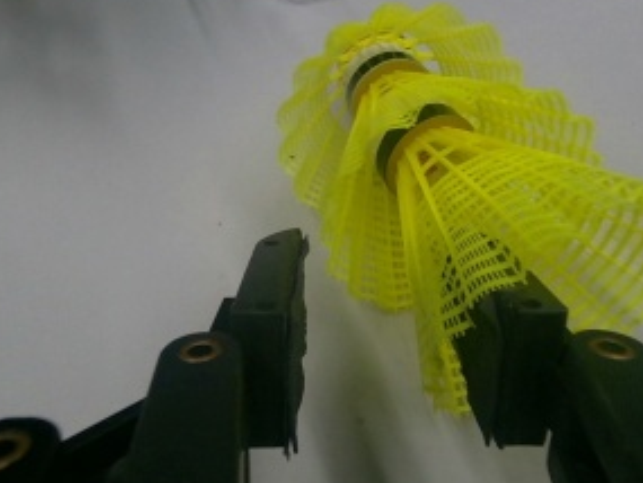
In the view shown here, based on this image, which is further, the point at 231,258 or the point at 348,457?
the point at 231,258

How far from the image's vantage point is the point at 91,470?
0.062 metres

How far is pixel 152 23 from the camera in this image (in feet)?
0.718

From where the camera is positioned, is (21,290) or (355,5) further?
(355,5)

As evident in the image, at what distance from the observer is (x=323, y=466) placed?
112mm

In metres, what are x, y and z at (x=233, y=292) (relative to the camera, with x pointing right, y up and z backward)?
(-0.024, -0.014, -0.138)

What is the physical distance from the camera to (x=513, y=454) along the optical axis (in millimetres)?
112

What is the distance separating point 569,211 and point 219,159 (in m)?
0.116

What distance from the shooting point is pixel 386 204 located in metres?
0.112

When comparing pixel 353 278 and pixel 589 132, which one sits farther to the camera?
pixel 589 132

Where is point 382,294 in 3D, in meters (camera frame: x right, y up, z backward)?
(0.016, -0.014, -0.127)

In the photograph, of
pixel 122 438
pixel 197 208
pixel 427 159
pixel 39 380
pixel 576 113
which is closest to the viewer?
pixel 122 438

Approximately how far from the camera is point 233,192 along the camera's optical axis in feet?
0.525

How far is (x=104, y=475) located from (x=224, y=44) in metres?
0.187

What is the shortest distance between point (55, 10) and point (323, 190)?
175 mm

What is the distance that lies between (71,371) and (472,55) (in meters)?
0.137

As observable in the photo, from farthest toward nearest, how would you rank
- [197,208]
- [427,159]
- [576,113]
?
1. [576,113]
2. [197,208]
3. [427,159]

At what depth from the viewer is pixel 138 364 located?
0.127 metres

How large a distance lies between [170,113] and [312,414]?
123 mm

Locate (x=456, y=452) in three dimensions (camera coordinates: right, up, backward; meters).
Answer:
(0.031, -0.049, -0.112)

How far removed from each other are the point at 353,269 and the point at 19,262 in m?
0.100

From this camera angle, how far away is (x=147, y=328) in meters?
0.133

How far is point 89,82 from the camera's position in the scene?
0.640 feet
